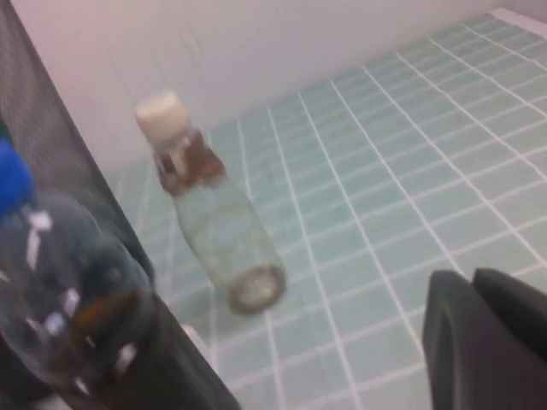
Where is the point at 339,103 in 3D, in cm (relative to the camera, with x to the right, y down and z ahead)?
(8.8, -14.7, 67.7)

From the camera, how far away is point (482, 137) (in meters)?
0.49

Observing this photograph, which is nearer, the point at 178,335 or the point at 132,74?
the point at 178,335

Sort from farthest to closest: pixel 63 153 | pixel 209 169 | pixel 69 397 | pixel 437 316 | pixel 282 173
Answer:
pixel 282 173 > pixel 63 153 > pixel 209 169 > pixel 69 397 > pixel 437 316

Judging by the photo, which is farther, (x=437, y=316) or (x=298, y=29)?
(x=298, y=29)

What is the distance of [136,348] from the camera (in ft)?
0.87

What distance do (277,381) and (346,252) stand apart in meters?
0.13

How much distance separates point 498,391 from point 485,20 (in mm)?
757

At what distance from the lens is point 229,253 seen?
0.39m

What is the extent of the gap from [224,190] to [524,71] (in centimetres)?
38.6

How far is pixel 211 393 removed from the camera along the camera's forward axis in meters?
0.31

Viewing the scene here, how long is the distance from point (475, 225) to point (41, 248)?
1.007ft

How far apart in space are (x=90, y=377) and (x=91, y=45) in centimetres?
53.8

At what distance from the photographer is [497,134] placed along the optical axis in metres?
0.49

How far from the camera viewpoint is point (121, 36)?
676 millimetres

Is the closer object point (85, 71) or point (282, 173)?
point (282, 173)

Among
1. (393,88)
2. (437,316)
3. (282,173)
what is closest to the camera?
(437,316)

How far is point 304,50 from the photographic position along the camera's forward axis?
71.1cm

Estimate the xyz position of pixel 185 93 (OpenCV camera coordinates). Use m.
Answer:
(-0.121, -0.171, 0.726)

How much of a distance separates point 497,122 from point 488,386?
484mm

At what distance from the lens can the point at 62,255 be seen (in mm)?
241

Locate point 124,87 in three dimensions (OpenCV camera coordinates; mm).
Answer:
(-202, -176, 713)

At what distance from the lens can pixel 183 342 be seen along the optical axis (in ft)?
0.99
